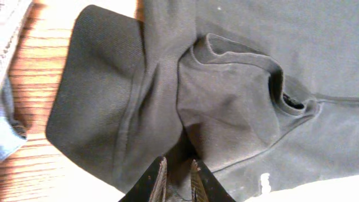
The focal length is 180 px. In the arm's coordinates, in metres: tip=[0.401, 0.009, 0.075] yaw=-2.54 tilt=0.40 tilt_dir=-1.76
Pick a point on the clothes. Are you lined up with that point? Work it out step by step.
Clothes: pixel (235, 84)
Where the gripper would land: (154, 124)
Gap right in the picture ~ 0.081 m
Gap up in the picture ~ 0.035 m
Picture right, in the arm's axes = (cos(yaw), sin(yaw)) = (cos(-2.54), sin(-2.54)) = (-0.824, -0.566)
Picture up, in the arm's axes = (-sin(yaw), cos(yaw)) = (0.566, -0.824)
Move = gap right * picture right + gap up * picture up = 0.081 * (-0.824, -0.566) + 0.035 * (0.566, -0.824) = (-0.047, -0.075) m
New position = tip + move = (0.401, 0.009) + (-0.047, -0.075) = (0.354, -0.066) m
Distance to move = sqrt((-0.047)**2 + (-0.075)**2) = 0.089 m
Lined up (within 0.02 m)? 0.089 >= 0.02, so no
